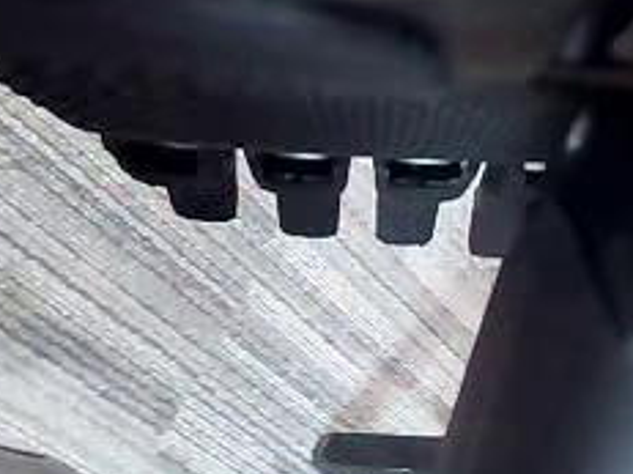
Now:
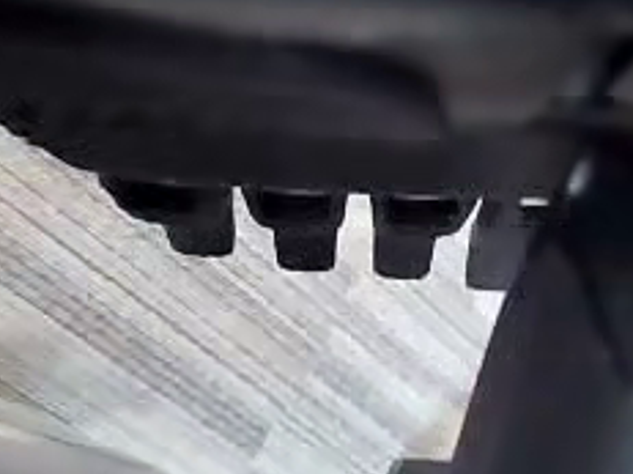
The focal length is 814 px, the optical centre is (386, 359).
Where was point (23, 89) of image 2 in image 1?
on the gripper
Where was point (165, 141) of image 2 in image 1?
on the gripper
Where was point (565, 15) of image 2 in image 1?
on the gripper
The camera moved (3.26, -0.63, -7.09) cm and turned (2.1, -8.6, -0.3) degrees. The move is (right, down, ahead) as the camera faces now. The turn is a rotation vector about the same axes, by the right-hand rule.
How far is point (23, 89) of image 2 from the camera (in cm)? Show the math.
In image 1: it moves with the camera, so can't triangulate
Depth ≈ 5.8 cm
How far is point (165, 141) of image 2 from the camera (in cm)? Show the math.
In image 1: it moves with the camera, so can't triangulate
Depth ≈ 6.4 cm
